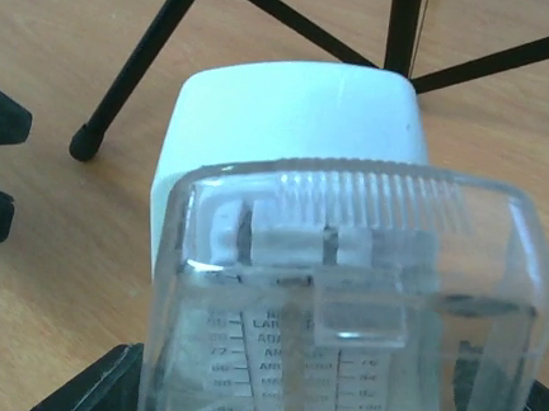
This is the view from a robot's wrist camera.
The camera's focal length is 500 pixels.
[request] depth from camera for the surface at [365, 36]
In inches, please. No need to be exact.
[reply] 17
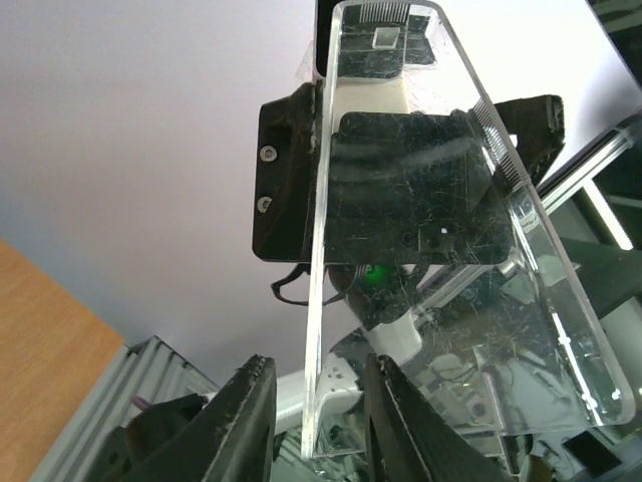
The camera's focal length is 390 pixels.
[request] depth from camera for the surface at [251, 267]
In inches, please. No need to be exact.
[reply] 27
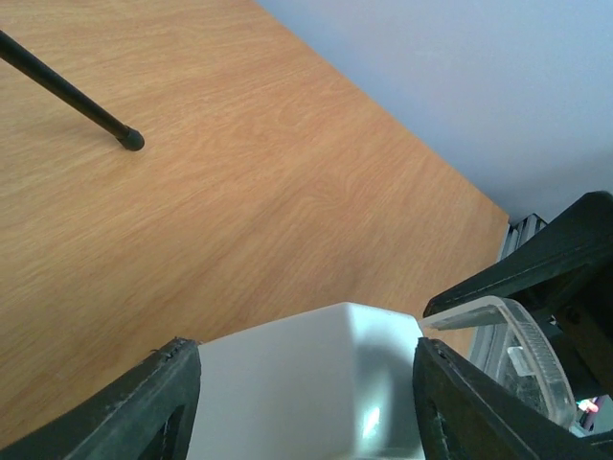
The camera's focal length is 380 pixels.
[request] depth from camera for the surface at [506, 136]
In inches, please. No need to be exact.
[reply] 22
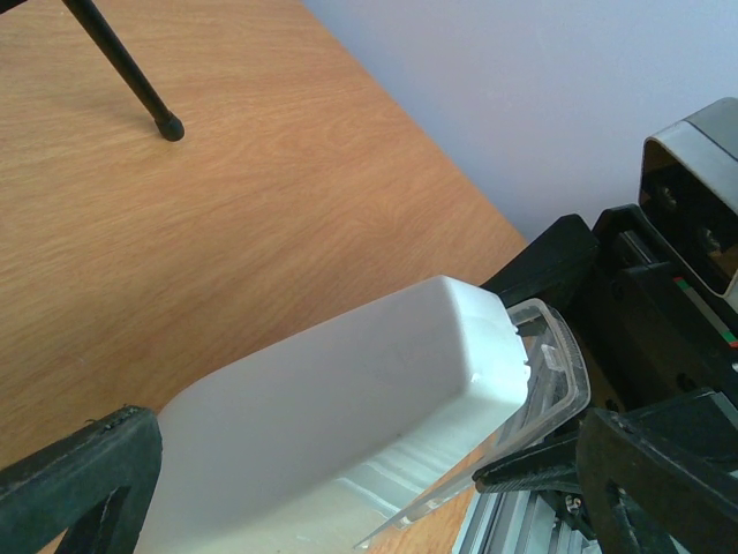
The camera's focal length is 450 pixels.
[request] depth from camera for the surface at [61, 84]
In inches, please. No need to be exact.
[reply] 13
